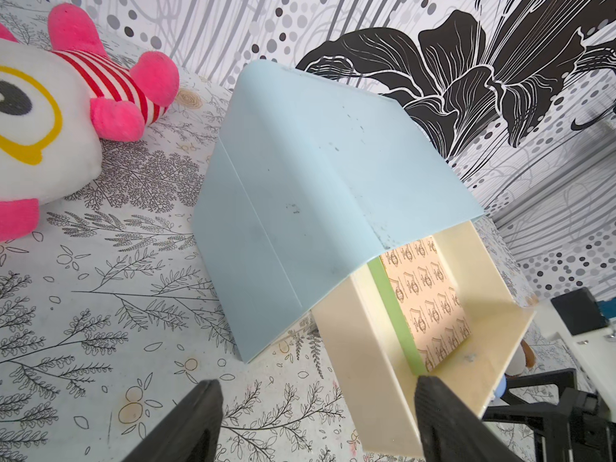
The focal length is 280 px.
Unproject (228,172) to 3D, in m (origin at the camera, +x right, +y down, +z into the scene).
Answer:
(-0.054, -0.038, 0.192)

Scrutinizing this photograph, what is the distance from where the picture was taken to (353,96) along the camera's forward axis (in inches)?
8.22

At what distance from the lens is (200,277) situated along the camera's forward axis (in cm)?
25.0

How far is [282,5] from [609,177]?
0.76 m

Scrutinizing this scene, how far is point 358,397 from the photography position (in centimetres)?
13.5

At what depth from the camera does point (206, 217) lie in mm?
234

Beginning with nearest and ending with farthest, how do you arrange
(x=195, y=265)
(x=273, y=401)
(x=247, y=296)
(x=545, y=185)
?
(x=247, y=296)
(x=273, y=401)
(x=195, y=265)
(x=545, y=185)

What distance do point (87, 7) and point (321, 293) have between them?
0.46 meters

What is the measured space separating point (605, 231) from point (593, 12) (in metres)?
0.41

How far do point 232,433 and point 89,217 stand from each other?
0.20 metres

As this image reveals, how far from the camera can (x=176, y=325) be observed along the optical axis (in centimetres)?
21.9

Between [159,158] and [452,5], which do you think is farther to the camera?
[452,5]

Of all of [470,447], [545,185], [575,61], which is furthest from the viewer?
[545,185]

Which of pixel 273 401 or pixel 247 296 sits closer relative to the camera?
pixel 247 296

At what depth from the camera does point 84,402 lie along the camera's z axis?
171mm

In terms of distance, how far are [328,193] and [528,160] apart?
2.385 feet

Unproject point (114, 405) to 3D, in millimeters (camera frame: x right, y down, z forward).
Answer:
(-122, 103, 177)

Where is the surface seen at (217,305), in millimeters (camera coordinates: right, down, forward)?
(-78, 61, 244)

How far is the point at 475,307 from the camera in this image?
233 millimetres

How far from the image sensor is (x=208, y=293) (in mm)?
245

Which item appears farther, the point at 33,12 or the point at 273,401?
the point at 33,12

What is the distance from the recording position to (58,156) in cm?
18.4

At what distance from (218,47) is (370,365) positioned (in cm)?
43.7
